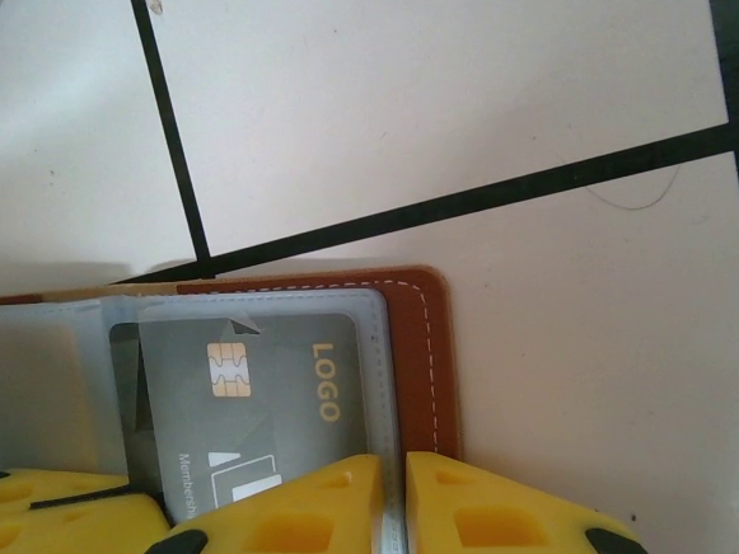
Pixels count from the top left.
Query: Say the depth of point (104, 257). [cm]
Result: 12.3 centimetres, roughly.
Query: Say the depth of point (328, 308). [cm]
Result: 9.2 centimetres, roughly.
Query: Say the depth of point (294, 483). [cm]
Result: 7.6 centimetres, roughly.
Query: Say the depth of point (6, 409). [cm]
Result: 12.9 centimetres, roughly.
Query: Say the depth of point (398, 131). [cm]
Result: 8.9 centimetres, roughly.
